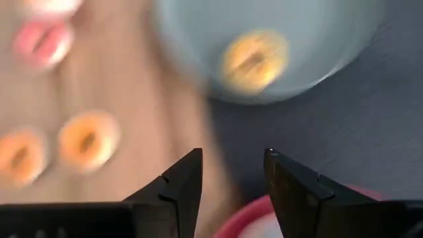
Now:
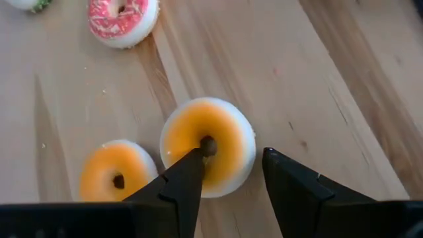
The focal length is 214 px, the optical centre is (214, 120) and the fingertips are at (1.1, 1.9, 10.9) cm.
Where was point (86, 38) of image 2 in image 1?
[12, 57]
